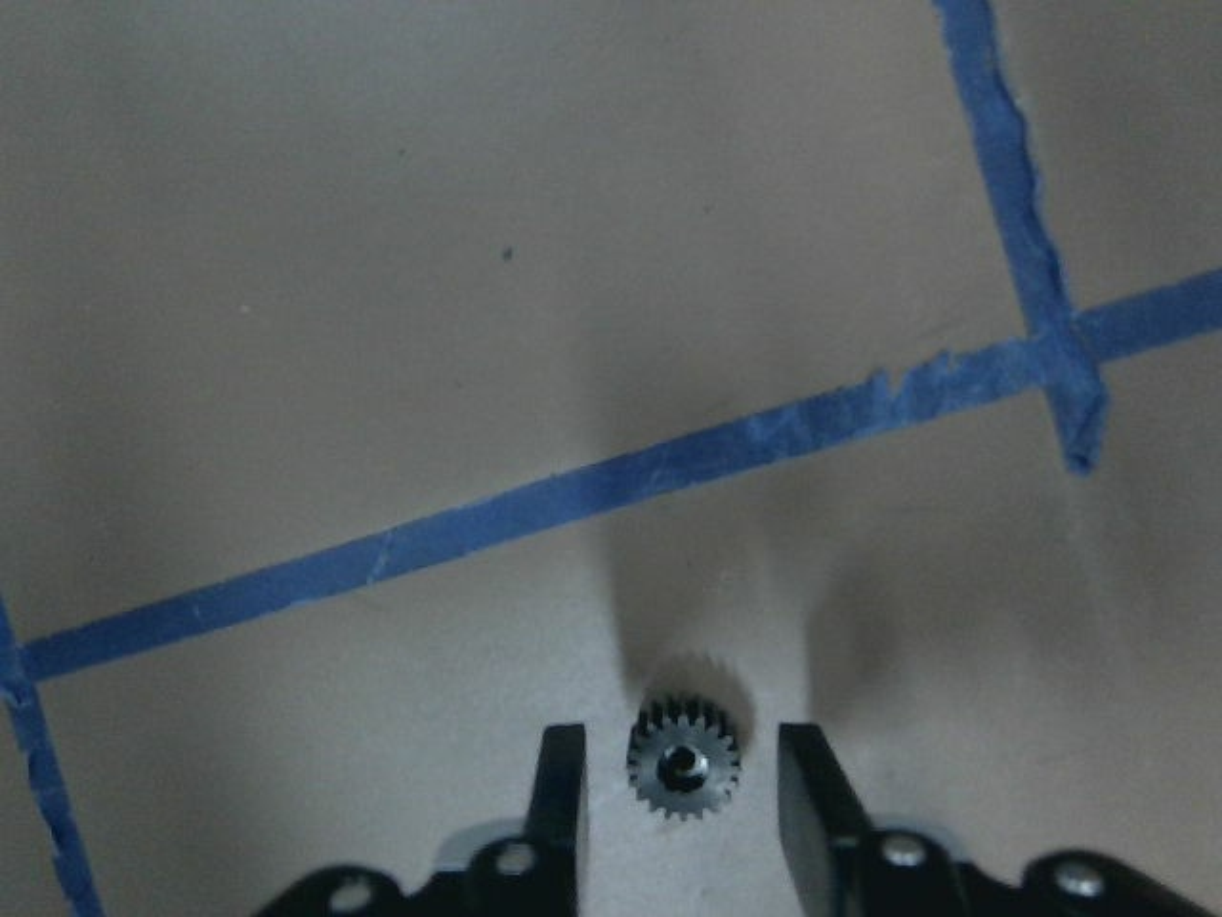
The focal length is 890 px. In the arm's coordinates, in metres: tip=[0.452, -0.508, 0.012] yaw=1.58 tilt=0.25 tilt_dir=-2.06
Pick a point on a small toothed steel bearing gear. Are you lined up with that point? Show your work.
Small toothed steel bearing gear: pixel (684, 763)
Where the gripper would land: (690, 754)
Offset right in the picture ≈ -0.002 m
Offset up in the picture ≈ -0.003 m
Picture right, in the arm's axes = (cos(yaw), sin(yaw)) = (cos(1.58), sin(1.58)) = (-0.009, 1.000)
Picture up, in the arm's axes = (-sin(yaw), cos(yaw)) = (-1.000, -0.009)
Move = offset right * picture right + offset up * picture up = -0.002 * (-0.009, 1.000) + (-0.003) * (-1.000, -0.009) = (0.003, -0.002) m
Goal = tip + move = (0.452, -0.508) + (0.003, -0.002) = (0.455, -0.510) m
Length of the move = sqrt(0.003^2 + (-0.002)^2) = 0.004 m
Lined up (within 0.02 m)? 0.004 < 0.02, so yes
